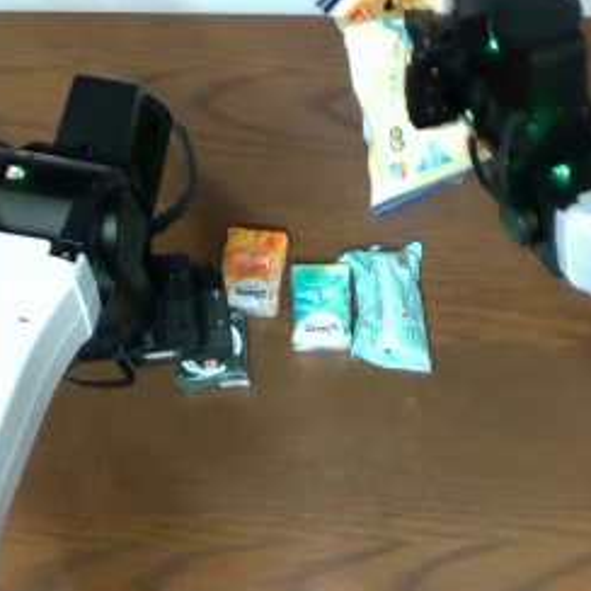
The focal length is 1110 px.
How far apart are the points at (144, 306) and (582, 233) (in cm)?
26.6
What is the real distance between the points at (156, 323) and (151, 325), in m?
0.008
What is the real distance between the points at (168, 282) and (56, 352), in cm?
20.0
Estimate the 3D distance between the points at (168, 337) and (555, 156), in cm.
28.4
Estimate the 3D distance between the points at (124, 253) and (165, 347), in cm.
14.6
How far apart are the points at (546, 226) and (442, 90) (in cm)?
17.6
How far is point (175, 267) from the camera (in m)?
0.709
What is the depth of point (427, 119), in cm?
83.4
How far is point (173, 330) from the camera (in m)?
0.701
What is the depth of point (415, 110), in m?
0.822
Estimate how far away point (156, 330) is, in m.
0.701
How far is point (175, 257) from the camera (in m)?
0.711
